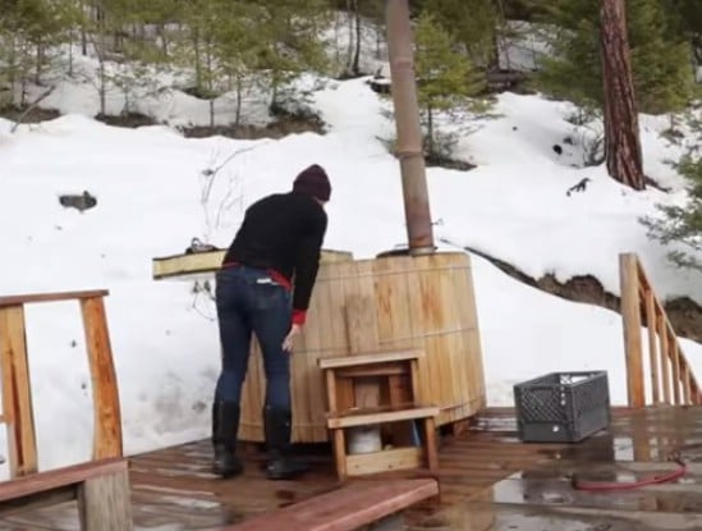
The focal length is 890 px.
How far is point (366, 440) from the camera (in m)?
3.965
